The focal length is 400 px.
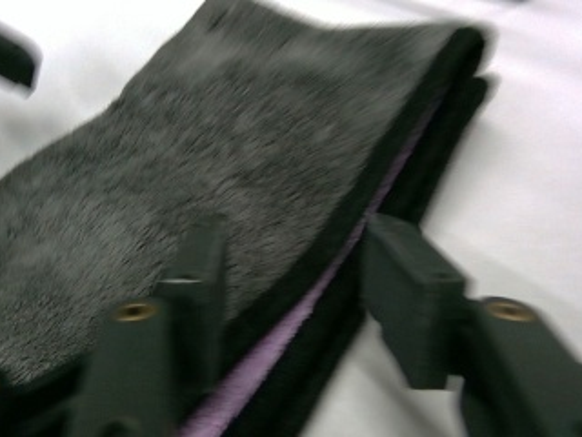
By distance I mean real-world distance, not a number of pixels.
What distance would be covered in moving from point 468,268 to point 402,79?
0.07 m

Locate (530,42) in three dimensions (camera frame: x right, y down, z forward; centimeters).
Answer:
(10.1, -7.4, 17.4)

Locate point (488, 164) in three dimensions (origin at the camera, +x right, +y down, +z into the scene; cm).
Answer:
(7.0, -1.9, 14.5)

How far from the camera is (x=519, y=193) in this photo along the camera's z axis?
137 millimetres

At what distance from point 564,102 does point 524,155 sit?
0.097 feet

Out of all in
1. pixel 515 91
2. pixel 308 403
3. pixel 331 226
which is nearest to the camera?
pixel 308 403

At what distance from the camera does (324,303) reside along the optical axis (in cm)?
10.8

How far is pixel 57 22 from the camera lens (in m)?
0.28

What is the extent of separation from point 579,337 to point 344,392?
6.6cm

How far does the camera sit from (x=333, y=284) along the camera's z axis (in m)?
0.11

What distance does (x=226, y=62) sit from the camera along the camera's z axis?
6.96 inches

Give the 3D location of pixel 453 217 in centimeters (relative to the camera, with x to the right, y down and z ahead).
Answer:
(5.4, 0.0, 13.7)

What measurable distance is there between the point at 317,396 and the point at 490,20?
182mm

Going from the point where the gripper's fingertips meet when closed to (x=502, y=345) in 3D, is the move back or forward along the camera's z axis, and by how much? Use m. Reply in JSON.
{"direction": "back", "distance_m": 0.052}

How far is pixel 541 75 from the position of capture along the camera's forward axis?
163 millimetres

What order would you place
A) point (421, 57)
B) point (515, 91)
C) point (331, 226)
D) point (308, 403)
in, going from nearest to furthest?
1. point (308, 403)
2. point (331, 226)
3. point (421, 57)
4. point (515, 91)

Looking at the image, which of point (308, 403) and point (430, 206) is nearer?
point (308, 403)

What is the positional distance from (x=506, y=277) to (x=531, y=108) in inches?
2.85

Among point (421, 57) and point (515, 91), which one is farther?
point (515, 91)

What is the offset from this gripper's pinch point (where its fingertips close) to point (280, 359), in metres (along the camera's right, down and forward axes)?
(-0.003, 0.029, -0.014)

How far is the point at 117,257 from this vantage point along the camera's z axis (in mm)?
132

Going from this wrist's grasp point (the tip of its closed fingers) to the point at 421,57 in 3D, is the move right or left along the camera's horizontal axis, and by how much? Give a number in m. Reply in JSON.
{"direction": "right", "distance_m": 0.044}

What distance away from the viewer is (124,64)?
9.07 inches

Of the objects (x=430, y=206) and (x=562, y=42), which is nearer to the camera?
(x=430, y=206)

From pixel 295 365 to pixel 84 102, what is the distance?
19.7cm

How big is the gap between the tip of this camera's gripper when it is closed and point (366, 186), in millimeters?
31

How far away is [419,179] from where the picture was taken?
0.440 ft
